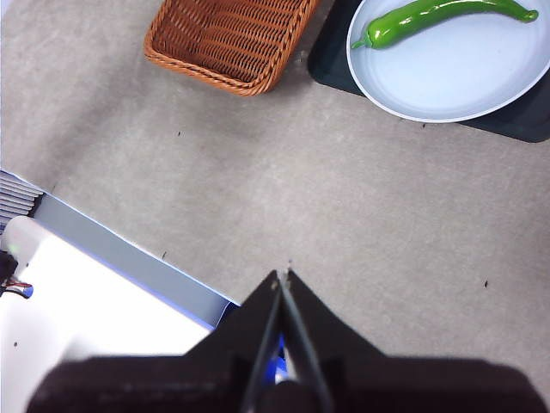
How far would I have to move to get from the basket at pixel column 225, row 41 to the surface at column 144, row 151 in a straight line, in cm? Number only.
17.9
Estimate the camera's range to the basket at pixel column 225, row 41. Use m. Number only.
0.501
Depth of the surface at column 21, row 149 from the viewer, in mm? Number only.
607
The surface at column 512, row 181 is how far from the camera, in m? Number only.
0.361
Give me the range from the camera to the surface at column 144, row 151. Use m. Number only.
0.521
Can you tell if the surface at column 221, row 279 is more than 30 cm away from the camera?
yes
